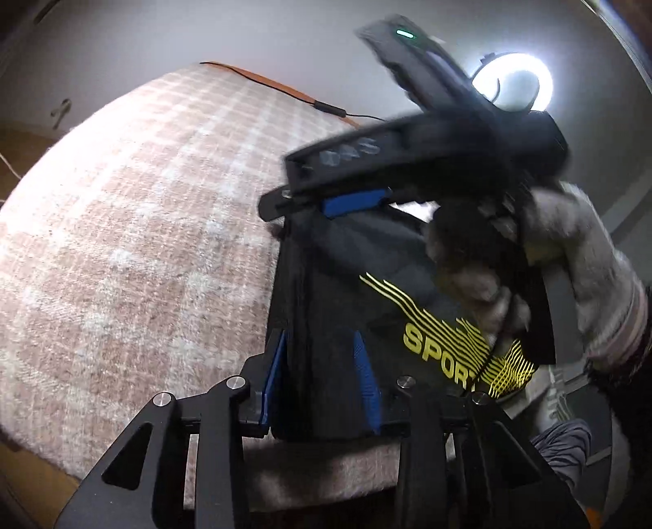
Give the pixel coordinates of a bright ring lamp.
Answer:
[513,85]

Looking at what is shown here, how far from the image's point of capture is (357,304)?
0.177 metres

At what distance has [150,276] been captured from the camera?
0.362 feet

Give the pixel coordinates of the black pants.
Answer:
[346, 285]

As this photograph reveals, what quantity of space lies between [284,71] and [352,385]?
57.6cm

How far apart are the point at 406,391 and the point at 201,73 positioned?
1.711 ft

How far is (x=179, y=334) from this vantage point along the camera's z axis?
10.5 cm

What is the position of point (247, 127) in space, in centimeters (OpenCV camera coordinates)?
(-9.0, -17.2, 25.1)

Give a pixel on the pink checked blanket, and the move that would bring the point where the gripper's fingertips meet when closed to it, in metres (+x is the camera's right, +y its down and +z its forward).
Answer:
(142, 203), offset (-0.117, -0.079, -0.004)

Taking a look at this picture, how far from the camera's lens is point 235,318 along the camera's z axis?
0.128 m

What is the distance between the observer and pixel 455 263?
9.7cm

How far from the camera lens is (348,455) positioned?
0.113 meters

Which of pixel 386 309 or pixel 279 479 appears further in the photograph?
pixel 386 309

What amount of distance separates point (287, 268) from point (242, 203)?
66mm

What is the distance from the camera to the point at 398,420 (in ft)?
0.214

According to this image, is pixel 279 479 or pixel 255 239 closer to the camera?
pixel 279 479

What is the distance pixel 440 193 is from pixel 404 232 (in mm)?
185

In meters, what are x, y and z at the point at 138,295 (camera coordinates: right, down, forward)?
(-0.093, 0.012, 0.101)

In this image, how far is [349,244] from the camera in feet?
0.689

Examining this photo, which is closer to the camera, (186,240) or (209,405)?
(209,405)
